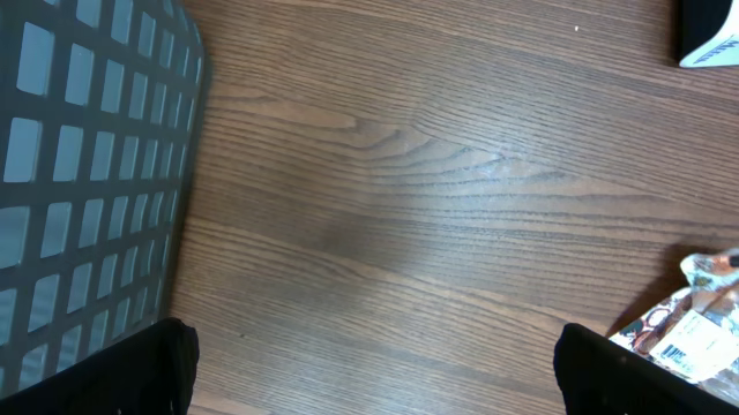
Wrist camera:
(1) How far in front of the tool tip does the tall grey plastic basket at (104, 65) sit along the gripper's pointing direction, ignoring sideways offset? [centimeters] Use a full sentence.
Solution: The fingertips would come level with the tall grey plastic basket at (104, 65) after a forward move of 13.1 centimeters.
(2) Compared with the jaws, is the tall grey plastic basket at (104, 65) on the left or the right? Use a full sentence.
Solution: The side of the gripper that the tall grey plastic basket at (104, 65) is on is the left.
